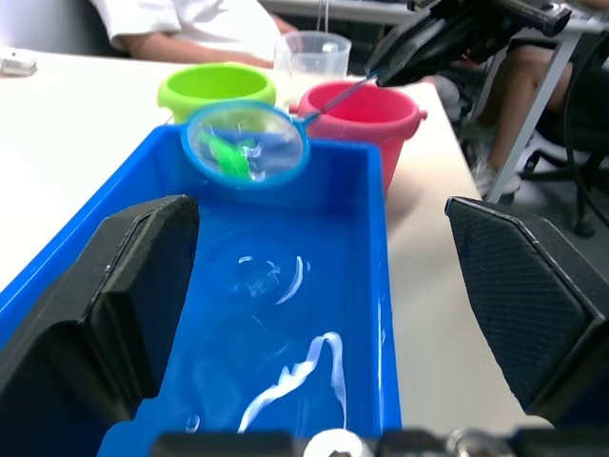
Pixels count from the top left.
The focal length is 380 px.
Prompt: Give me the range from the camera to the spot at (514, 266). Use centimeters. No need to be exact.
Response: Somewhere near 7 cm.

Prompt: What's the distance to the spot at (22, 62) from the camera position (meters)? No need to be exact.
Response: About 0.57 m.

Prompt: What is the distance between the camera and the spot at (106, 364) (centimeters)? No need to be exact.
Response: Maybe 6 cm.

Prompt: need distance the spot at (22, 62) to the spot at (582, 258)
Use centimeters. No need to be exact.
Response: They're about 75 cm apart.

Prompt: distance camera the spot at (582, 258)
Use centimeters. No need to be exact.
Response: Roughly 6 cm.

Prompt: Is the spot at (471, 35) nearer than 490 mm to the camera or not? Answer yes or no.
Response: Yes

